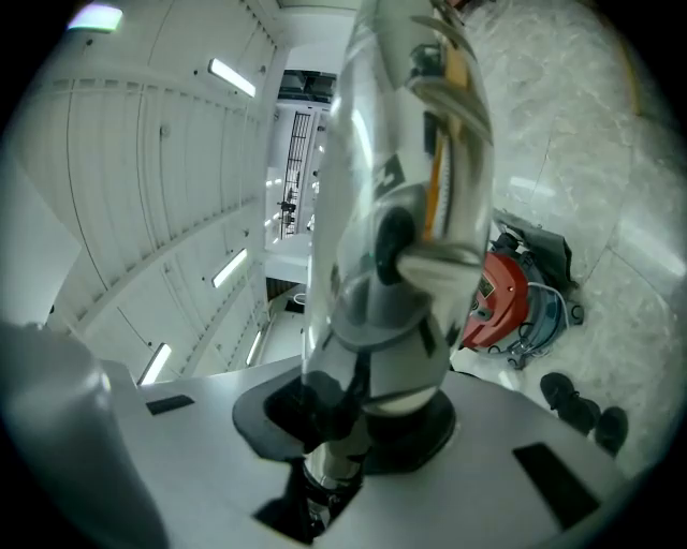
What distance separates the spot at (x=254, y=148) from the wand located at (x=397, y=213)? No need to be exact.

Approx. 4.32m.

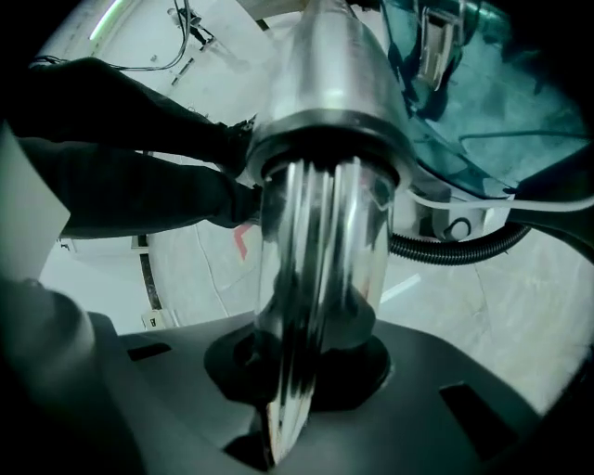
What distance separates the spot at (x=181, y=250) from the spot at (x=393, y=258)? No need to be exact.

Approx. 0.92m.

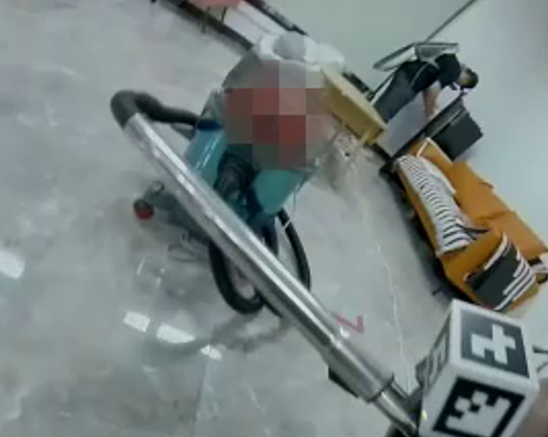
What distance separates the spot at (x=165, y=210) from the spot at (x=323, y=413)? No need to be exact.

Approx. 0.66m.

